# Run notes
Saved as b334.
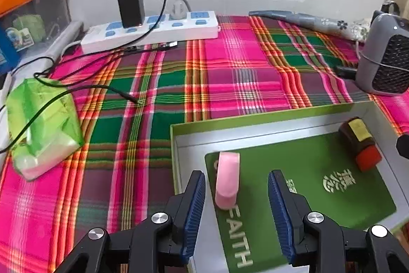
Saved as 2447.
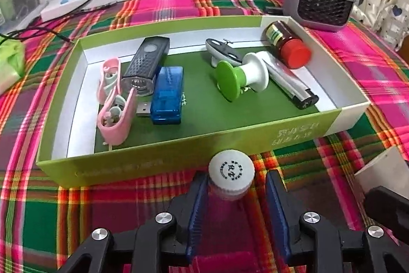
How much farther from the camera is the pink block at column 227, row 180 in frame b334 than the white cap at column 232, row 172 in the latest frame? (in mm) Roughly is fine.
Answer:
46 mm
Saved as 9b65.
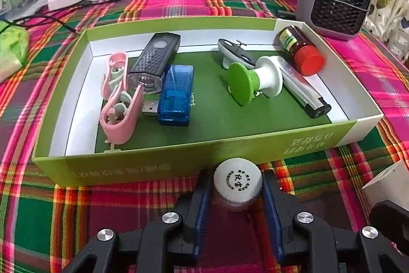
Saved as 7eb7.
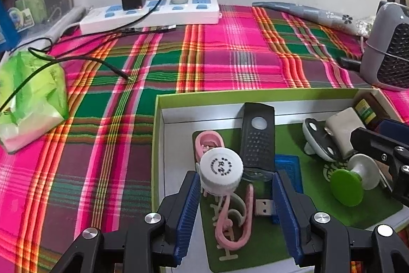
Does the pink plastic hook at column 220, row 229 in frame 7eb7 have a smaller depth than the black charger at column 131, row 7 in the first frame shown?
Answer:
yes
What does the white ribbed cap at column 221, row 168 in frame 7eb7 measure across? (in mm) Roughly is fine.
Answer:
27 mm
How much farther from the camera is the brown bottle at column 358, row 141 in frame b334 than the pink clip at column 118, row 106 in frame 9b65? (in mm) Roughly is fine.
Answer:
64 mm
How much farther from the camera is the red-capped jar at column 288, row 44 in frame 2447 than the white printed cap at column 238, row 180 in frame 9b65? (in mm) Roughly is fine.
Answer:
92 mm
